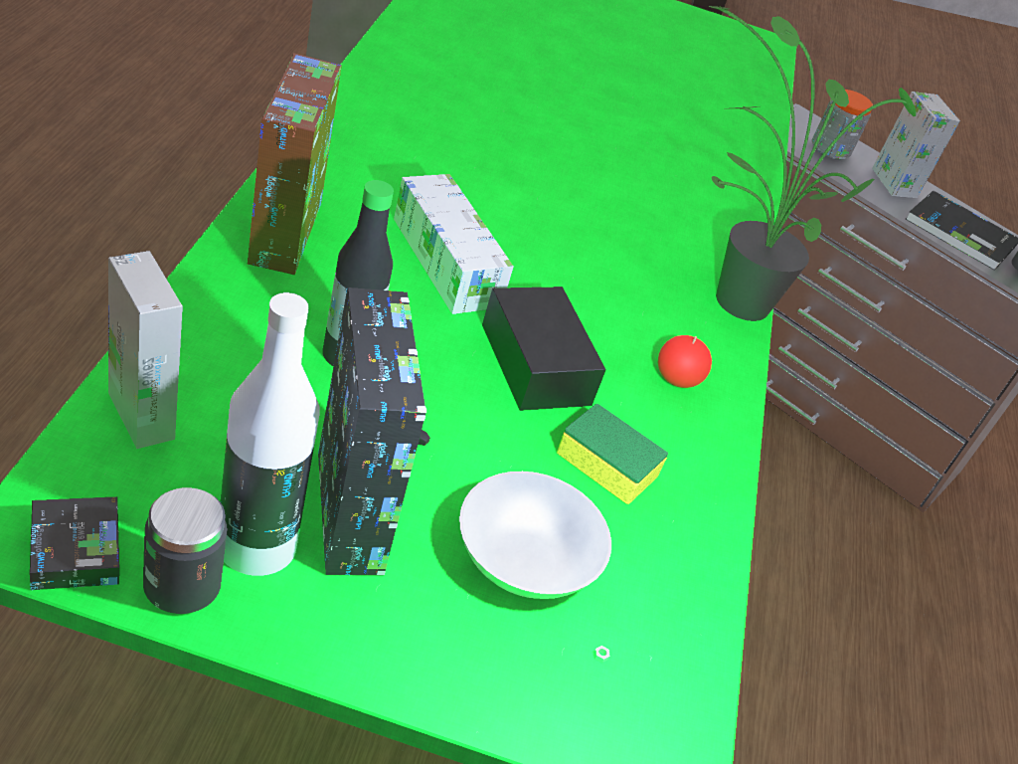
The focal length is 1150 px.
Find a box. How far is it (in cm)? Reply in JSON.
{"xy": [74, 543], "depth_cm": 103.3}
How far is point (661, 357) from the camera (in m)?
1.410
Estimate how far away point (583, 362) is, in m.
1.327
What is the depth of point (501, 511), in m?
1.194
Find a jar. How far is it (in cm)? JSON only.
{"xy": [184, 550], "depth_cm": 97.4}
